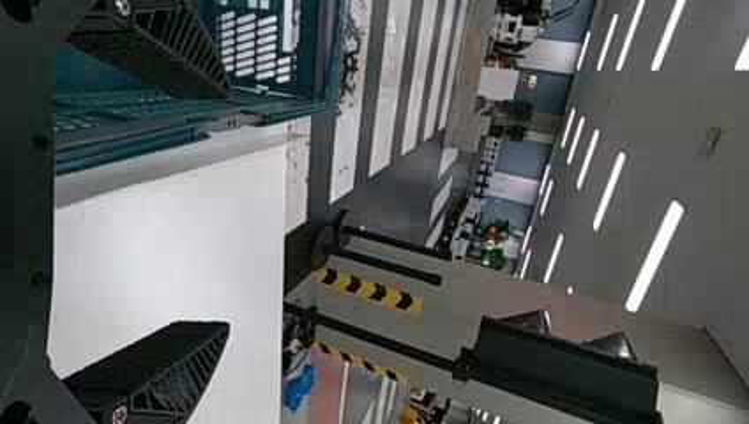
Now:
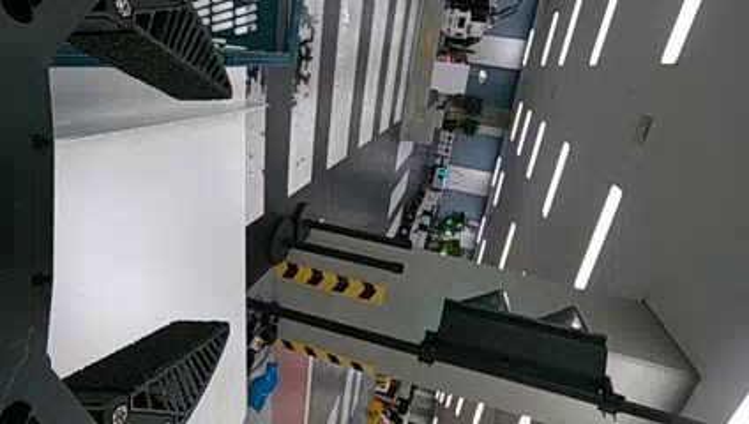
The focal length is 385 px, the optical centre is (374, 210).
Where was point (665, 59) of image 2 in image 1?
[739, 65]
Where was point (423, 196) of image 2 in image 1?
[466, 204]
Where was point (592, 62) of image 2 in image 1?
[654, 68]
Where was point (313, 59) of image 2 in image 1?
[359, 70]
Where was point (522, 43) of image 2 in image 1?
[576, 46]
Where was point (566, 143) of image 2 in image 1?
[621, 154]
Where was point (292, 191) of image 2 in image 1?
[334, 198]
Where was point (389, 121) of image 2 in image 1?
[433, 128]
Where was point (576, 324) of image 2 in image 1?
[624, 352]
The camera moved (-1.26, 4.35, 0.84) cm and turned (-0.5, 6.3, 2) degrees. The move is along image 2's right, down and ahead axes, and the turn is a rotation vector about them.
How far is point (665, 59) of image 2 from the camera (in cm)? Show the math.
In image 1: (739, 65)
Lens distortion: small
With the camera's turn undone = (739, 65) rotated by (0.5, -6.3, -2) degrees = (662, 63)
Disparity in y = 63 - 59 = 4 px, too small to triangulate
Depth ~ 338.1 cm
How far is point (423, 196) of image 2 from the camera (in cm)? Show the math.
In image 1: (466, 204)
Lens distortion: small
With the camera's turn undone = (466, 204) rotated by (0.5, -6.3, -2) degrees = (422, 198)
Disparity in y = 198 - 196 = 2 px, too small to triangulate
Depth ~ 1184.8 cm
